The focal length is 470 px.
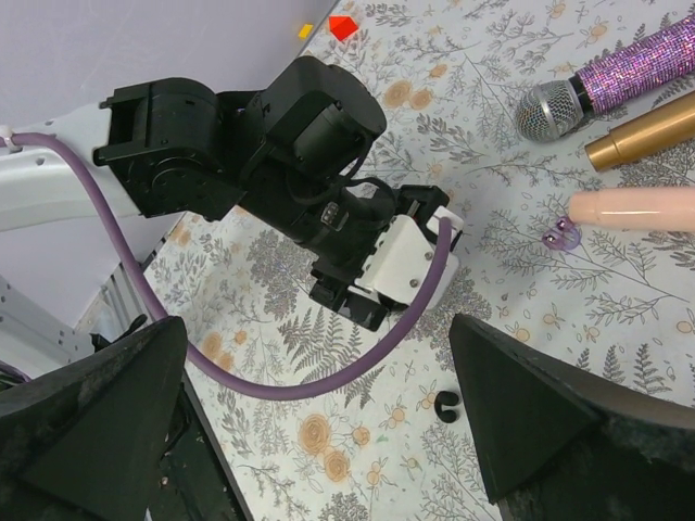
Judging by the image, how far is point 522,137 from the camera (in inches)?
18.29

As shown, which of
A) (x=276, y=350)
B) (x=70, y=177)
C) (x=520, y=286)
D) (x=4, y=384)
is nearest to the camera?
(x=70, y=177)

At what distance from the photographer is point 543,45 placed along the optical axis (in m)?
0.489

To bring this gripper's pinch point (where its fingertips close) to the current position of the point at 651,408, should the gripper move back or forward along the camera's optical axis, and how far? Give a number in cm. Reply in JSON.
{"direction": "back", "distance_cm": 7.3}

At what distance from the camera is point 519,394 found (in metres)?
0.100

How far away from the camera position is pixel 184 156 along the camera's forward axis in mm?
273

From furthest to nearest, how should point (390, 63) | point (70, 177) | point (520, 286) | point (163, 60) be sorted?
point (163, 60) > point (390, 63) > point (520, 286) > point (70, 177)

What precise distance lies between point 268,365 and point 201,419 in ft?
0.442

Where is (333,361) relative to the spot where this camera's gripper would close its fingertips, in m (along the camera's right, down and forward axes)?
(-0.005, 0.088, 0.348)

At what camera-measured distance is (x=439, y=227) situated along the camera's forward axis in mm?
320

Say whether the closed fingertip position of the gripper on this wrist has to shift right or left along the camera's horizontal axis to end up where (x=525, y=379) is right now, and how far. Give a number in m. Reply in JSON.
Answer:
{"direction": "right", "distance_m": 0.046}

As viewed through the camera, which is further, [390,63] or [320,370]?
[390,63]

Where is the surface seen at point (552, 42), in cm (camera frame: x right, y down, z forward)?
(20.6, -21.9, 48.5)

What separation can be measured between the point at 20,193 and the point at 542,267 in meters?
0.395

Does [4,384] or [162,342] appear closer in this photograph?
[162,342]

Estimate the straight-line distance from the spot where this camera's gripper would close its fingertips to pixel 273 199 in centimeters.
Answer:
19.0

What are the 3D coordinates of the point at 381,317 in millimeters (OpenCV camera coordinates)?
(25, 43, 358)

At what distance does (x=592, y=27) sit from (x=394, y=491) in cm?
47.1

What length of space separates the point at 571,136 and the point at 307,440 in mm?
387

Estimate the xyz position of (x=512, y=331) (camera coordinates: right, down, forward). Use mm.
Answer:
(138, 60, 404)

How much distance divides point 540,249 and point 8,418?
1.357 ft

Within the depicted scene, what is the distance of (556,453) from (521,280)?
0.350 m

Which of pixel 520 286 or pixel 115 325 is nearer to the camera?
pixel 520 286

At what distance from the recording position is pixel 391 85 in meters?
0.601

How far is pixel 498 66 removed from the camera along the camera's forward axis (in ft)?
1.681

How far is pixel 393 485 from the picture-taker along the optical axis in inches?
16.26

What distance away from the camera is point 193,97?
0.957ft
